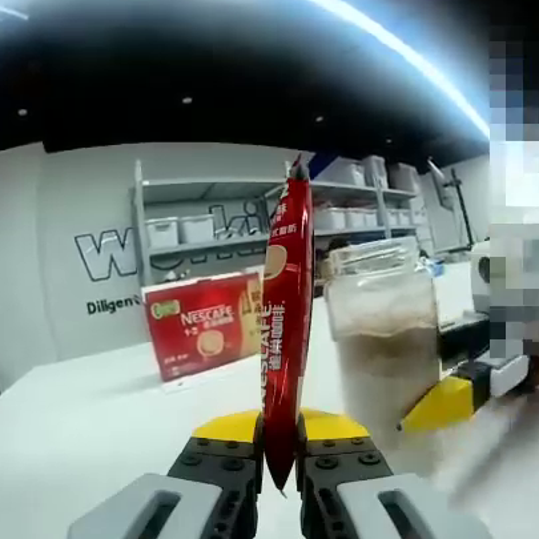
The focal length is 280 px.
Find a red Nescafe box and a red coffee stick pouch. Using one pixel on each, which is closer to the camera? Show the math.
Red Nescafe box: at (198, 320), depth ≈ 51.0 cm
Red coffee stick pouch: at (288, 318), depth ≈ 9.4 cm
Compare the depths: 9.4 < 51.0
Closer: red coffee stick pouch
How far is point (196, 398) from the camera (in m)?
0.379
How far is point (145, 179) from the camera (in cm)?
245.9
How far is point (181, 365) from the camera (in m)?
0.483
